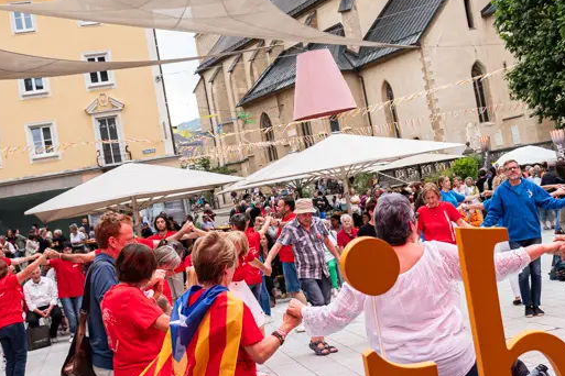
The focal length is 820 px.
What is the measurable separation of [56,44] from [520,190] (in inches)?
1192

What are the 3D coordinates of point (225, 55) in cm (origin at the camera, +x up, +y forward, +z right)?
(175, 1094, -75)

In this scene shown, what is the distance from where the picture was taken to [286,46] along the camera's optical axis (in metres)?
52.8

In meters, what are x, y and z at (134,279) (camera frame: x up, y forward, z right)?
(-0.50, 4.55, -0.80)

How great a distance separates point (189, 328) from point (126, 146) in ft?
116

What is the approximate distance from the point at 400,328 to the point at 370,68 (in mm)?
41473

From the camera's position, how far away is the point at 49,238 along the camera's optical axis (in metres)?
21.0

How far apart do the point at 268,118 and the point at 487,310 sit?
163 feet

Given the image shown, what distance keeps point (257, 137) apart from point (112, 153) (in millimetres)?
18327

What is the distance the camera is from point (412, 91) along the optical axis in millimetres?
40234

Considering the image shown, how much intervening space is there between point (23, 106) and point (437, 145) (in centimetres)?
2691

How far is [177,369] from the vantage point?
3.67 metres

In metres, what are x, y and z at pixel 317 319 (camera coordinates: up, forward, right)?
(-0.57, 3.57, 0.15)

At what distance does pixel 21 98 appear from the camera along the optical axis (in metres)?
37.6

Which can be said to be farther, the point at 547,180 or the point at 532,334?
the point at 547,180

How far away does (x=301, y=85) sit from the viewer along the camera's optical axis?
55.0 feet

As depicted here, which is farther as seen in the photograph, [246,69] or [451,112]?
[246,69]

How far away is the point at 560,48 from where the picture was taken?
2374 centimetres

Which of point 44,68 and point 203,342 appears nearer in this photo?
point 203,342

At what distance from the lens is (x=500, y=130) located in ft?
125

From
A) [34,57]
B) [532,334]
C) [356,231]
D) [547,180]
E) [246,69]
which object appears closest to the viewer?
[532,334]

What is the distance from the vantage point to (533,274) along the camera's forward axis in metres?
9.68

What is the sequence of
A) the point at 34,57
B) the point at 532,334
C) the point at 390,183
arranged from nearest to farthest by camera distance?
the point at 532,334, the point at 34,57, the point at 390,183
